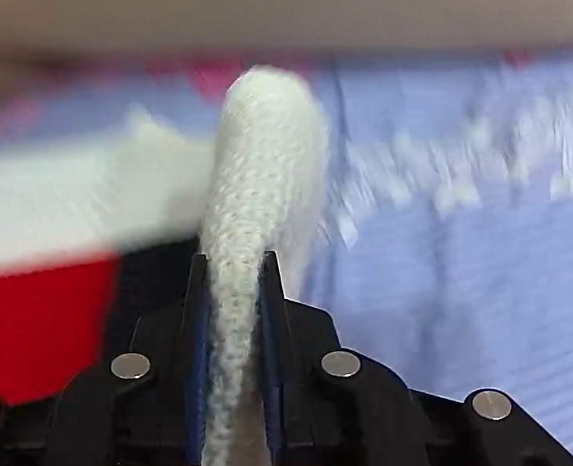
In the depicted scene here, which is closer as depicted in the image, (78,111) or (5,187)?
(5,187)

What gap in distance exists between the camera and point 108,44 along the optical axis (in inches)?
9.17

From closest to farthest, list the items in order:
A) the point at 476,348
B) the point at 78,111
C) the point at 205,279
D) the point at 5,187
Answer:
the point at 205,279 < the point at 476,348 < the point at 5,187 < the point at 78,111

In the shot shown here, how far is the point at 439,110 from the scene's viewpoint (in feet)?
0.708

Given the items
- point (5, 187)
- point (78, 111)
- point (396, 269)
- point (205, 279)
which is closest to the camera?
point (205, 279)

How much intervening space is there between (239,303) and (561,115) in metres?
0.169

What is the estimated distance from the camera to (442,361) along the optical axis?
0.160 metres

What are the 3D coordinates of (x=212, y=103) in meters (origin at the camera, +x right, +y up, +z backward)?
(-0.037, 0.065, -0.241)

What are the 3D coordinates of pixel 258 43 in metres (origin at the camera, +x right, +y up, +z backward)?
(-0.013, 0.094, -0.232)

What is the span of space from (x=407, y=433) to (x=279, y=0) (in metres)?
0.203

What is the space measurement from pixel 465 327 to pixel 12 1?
25.9 centimetres

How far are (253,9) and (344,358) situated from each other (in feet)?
0.608

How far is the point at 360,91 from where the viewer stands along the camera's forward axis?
9.26 inches

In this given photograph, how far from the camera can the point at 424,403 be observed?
0.082 meters

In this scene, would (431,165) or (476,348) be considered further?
(431,165)

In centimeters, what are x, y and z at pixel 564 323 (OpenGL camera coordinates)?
(10.0, -3.6, -15.4)

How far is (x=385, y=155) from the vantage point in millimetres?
208

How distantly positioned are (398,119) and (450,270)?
79 mm

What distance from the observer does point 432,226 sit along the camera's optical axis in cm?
18.5

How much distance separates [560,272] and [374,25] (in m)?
0.147

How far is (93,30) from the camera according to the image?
22.5cm

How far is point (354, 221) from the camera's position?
19.4 cm
